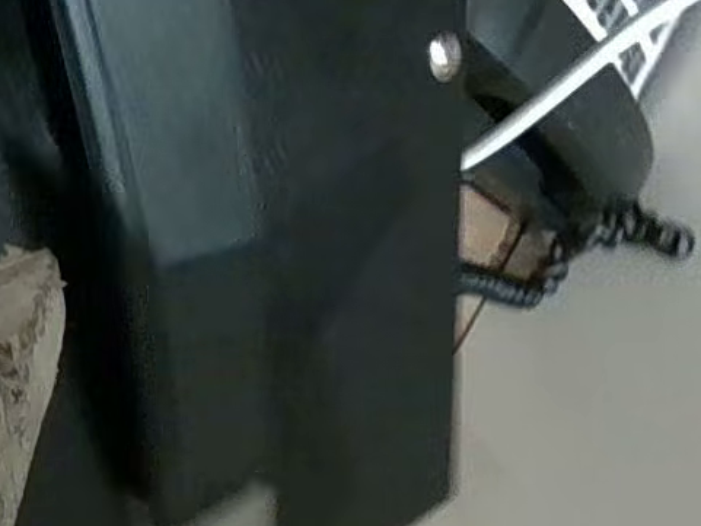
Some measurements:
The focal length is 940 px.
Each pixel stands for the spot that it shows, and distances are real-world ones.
As the crow flies, the point at (x=577, y=155) to the point at (x=523, y=191) is 33 mm.
From the lens, the point at (x=577, y=155) is about 406 mm away.
Of the point at (x=542, y=417) and the point at (x=570, y=110), the more distant from the viewpoint is the point at (x=542, y=417).
Relative to the camera, the point at (x=666, y=146) sits at a depth of 477 mm.
The distance between the lens and the point at (x=523, y=191) is 429 mm.
Seen from the camera, the point at (x=502, y=102) lies at a depth of 357 mm.
